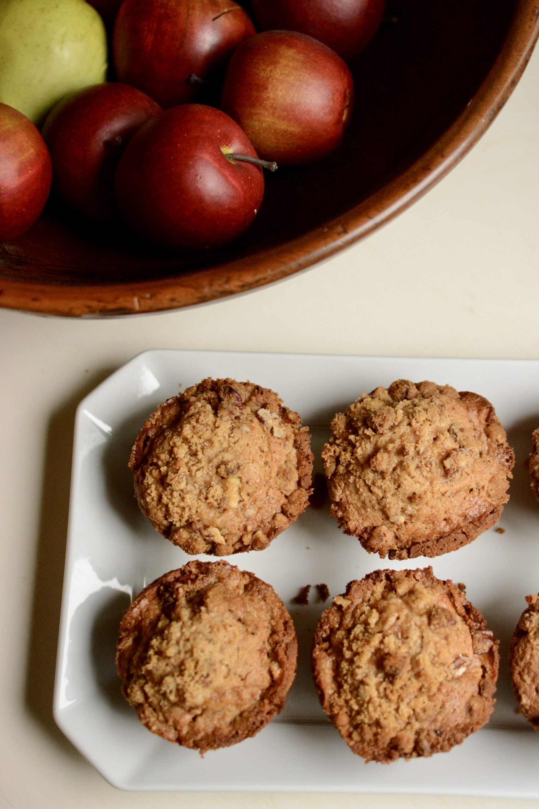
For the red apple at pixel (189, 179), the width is 0.06m.
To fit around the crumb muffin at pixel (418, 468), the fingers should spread 0.08m.
